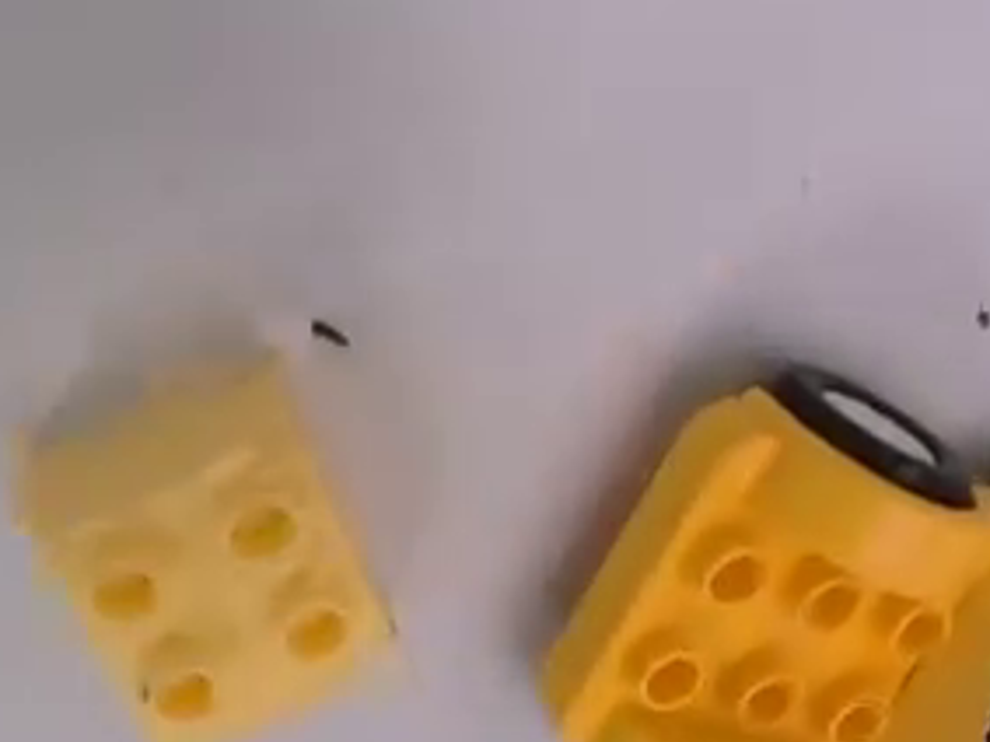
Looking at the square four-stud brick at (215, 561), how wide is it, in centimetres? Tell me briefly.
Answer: Probably around 3.0 centimetres.
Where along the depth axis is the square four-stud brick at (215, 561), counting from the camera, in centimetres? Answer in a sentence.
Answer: The camera is 14.8 centimetres from the square four-stud brick at (215, 561).
